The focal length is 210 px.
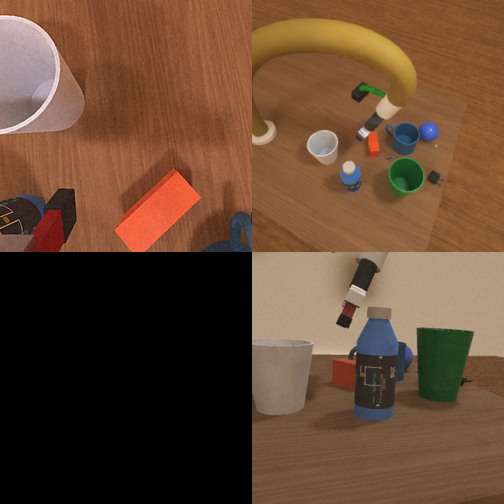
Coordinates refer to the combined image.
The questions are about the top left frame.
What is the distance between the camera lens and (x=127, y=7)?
250 millimetres

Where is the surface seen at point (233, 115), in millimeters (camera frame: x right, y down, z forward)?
(115, -11, 214)

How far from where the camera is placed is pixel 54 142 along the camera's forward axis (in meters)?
0.24

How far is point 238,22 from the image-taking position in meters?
0.23

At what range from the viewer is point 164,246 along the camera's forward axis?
207 millimetres

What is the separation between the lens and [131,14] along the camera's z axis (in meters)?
0.25

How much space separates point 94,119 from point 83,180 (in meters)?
0.07

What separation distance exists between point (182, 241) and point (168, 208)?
6.3cm

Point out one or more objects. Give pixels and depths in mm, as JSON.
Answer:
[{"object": "cup", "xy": [7, 80], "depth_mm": 214}, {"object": "block", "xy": [156, 212], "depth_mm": 170}]

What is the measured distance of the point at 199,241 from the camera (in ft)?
0.67

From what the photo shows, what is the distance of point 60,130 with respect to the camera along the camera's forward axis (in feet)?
0.79

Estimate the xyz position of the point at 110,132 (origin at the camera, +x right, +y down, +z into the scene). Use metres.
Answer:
(-0.015, 0.007, 0.232)

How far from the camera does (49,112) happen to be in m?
0.16
